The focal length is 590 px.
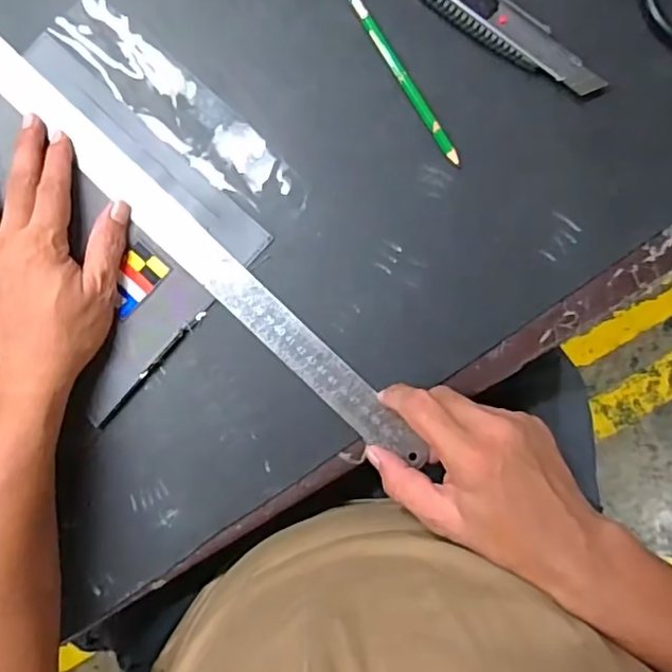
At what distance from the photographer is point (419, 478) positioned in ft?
1.256

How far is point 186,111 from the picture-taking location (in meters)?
0.407

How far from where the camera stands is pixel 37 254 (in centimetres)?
35.6

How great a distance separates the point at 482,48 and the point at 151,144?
24.2 cm

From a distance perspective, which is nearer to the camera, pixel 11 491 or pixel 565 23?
pixel 11 491

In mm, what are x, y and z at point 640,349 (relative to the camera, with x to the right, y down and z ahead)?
(604, 21, 1218)

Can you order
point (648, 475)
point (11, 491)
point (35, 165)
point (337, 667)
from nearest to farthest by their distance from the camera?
1. point (337, 667)
2. point (11, 491)
3. point (35, 165)
4. point (648, 475)

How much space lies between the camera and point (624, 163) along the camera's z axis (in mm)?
423

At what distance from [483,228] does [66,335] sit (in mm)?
285

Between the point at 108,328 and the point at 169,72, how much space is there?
0.606 ft

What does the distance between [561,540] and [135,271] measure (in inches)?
12.37

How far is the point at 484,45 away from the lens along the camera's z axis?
0.408 meters

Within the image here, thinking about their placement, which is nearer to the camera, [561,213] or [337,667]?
[337,667]

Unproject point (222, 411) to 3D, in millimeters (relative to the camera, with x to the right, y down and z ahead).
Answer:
(-79, 50, 408)

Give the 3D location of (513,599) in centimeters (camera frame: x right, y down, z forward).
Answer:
(9.9, 14.7, 35.1)

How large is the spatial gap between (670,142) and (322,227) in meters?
0.252

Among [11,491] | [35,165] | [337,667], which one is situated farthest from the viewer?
[35,165]

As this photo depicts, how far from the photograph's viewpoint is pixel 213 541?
1.356 ft

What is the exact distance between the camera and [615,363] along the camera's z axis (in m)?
1.217

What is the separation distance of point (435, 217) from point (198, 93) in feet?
0.619

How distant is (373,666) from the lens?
0.302m

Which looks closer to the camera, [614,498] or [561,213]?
[561,213]

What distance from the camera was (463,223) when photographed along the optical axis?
416mm
